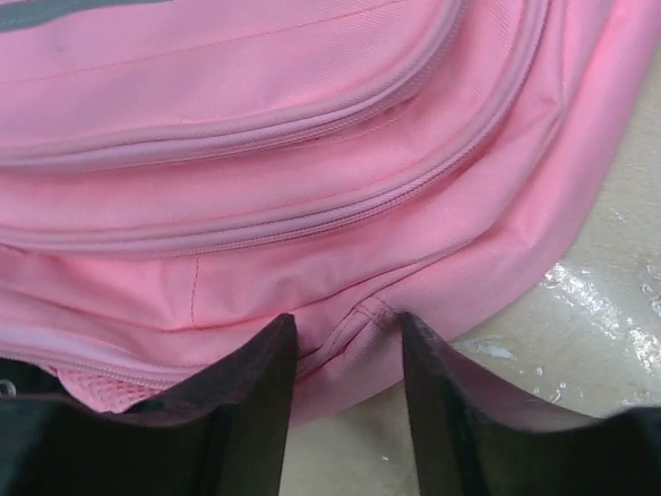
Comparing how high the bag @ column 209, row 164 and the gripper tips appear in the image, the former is higher.
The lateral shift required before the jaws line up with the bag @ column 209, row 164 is 47 millimetres left.
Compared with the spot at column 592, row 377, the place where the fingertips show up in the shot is higher.
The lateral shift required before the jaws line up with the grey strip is 119 millimetres left.
